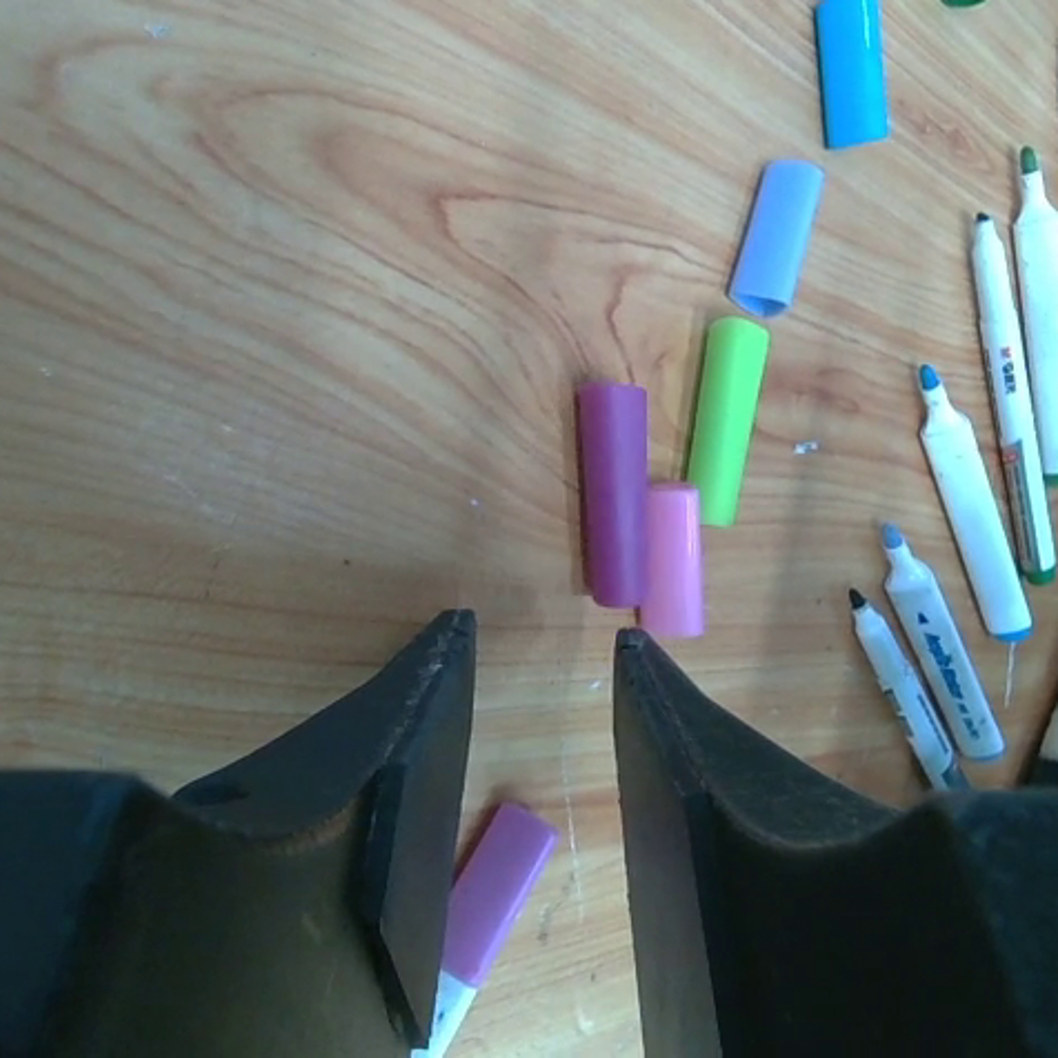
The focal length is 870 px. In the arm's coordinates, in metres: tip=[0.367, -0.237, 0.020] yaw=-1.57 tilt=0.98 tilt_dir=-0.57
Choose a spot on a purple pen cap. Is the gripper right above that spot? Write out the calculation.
Purple pen cap: at (505, 867)
Spot straight below the gripper: (497, 628)
Gap right in the picture: about -0.002 m
Gap up in the picture: about -0.042 m
Picture right, in the arm's axes = (cos(yaw), sin(yaw)) = (cos(-1.57), sin(-1.57)) = (0.001, -1.000)
Picture up, in the arm's axes = (-sin(yaw), cos(yaw)) = (1.000, 0.001)
Move = gap right * picture right + gap up * picture up = -0.002 * (0.001, -1.000) + (-0.042) * (1.000, 0.001) = (-0.042, 0.002) m
Target = tip + move = (0.367, -0.237) + (-0.042, 0.002) = (0.325, -0.235) m
Length of the move = sqrt((-0.042)^2 + 0.002^2) = 0.042 m
Lined up (within 0.02 m)? 0.042 >= 0.02, so no
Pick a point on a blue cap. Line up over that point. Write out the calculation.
Blue cap: at (845, 63)
Spot straight below the gripper: (497, 628)
Gap right in the picture: about 0.081 m
Gap up in the picture: about 0.118 m
Picture right, in the arm's axes = (cos(yaw), sin(yaw)) = (cos(-1.57), sin(-1.57)) = (0.001, -1.000)
Picture up, in the arm's axes = (-sin(yaw), cos(yaw)) = (1.000, 0.001)
Move = gap right * picture right + gap up * picture up = 0.081 * (0.001, -1.000) + 0.118 * (1.000, 0.001) = (0.118, -0.081) m
Target = tip + move = (0.367, -0.237) + (0.118, -0.081) = (0.485, -0.318) m
Length of the move = sqrt(0.118^2 + (-0.081)^2) = 0.143 m
Lined up already (within 0.02 m)? 0.143 >= 0.02, so no
